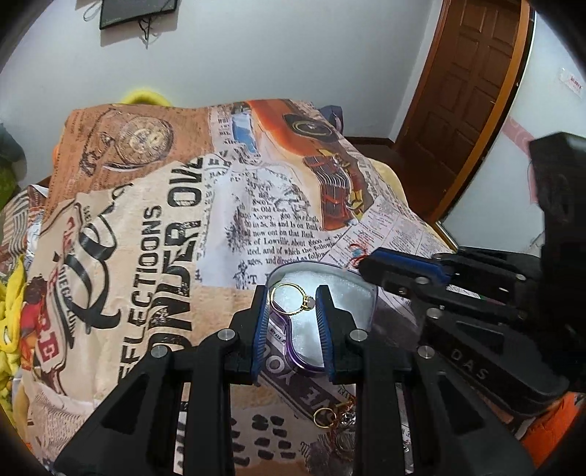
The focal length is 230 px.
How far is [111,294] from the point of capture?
0.15 meters

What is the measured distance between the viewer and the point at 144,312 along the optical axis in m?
0.15

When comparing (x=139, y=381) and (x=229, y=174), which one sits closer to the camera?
(x=139, y=381)

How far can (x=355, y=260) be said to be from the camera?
246 millimetres

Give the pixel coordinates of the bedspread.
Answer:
[146, 238]

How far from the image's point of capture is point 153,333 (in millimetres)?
130

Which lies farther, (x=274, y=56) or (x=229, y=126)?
(x=274, y=56)

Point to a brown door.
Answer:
(465, 91)

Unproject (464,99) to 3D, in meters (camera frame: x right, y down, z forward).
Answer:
(1.291, -1.034, 1.089)

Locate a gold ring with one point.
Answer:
(291, 301)

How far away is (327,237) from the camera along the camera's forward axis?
26.7 cm

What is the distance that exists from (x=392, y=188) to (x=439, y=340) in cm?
39.1

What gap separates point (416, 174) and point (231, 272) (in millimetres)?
1984

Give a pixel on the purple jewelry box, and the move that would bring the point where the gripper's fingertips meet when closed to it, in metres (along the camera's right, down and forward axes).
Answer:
(360, 293), offset (0.060, 0.016, 0.060)

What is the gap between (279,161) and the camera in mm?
428

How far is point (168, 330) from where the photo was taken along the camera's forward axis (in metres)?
0.14

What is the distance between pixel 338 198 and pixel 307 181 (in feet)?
0.17

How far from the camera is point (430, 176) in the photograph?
162.6cm

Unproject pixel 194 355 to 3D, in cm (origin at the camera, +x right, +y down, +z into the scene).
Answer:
(-3.7, 4.4, 6.9)

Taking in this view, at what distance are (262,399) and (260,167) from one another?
0.874 ft

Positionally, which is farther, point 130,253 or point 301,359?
point 130,253
